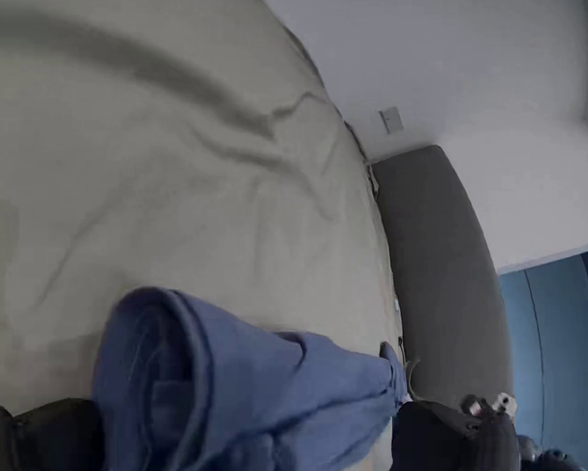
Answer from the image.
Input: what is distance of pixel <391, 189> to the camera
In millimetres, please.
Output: 1452 mm.
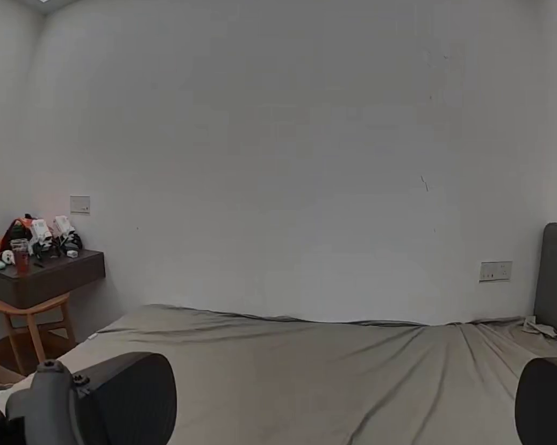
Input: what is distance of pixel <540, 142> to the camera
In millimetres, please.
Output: 1049 mm.
